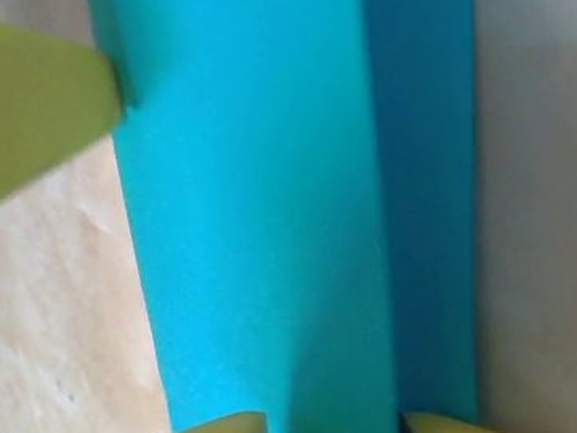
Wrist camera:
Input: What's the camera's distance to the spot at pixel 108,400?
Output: About 8 in.
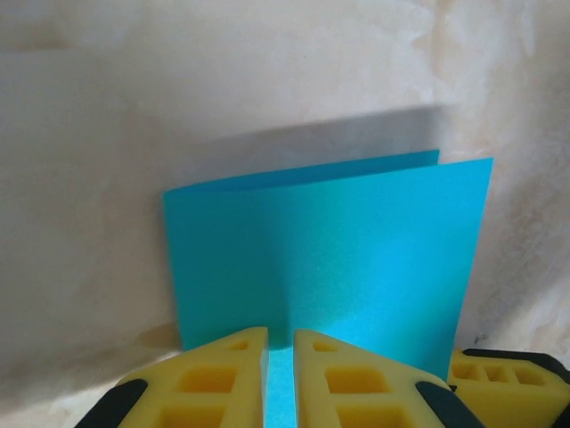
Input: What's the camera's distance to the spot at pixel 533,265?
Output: About 8 in.
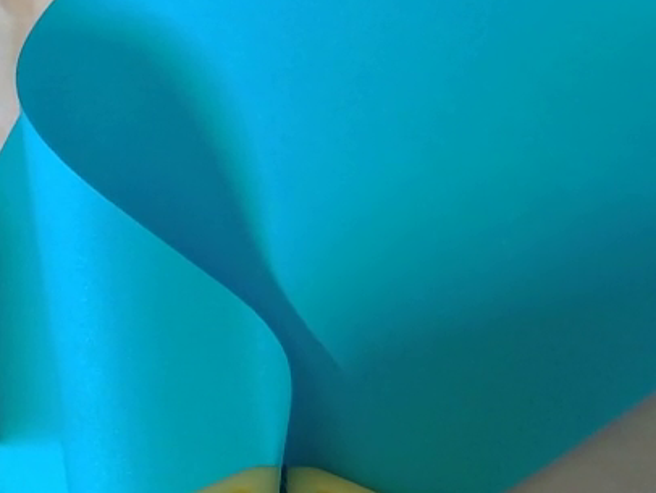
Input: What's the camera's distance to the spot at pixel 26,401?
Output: About 5 in.
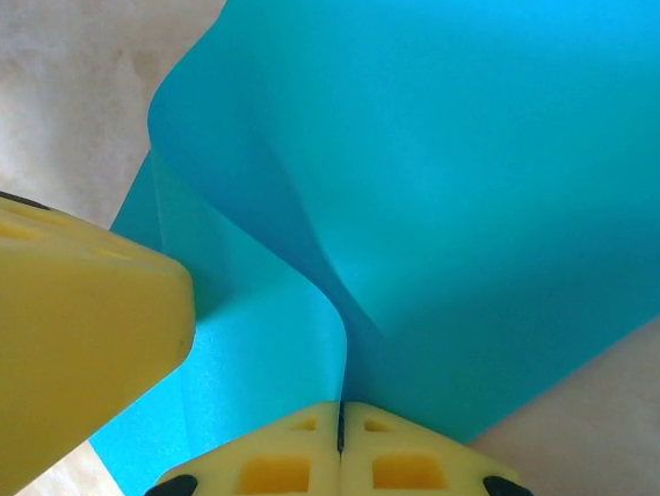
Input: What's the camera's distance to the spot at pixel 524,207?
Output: About 3 in.
